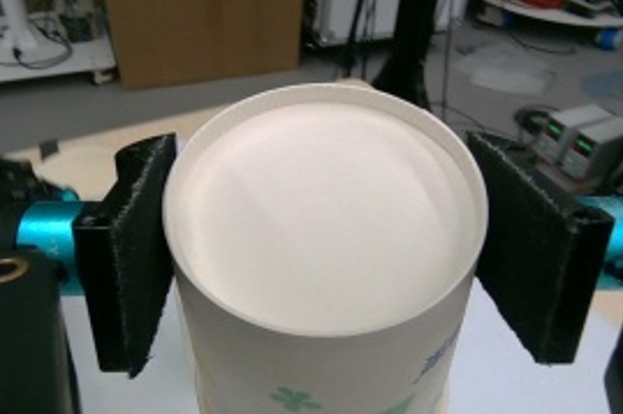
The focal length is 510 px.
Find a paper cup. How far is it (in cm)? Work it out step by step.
Location: (325, 204)
Edge pixels: (177, 281), (468, 281)
Size in pixels = 468 - 177 = 291 px
Physical size ~ 4.8 cm
Distance from the camera = focal length * physical size / size in pixels = 510 * 4.8 / 291 = 8.4 cm
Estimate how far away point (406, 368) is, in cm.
8.6
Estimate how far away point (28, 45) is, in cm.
205.8
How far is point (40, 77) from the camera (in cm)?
207.1
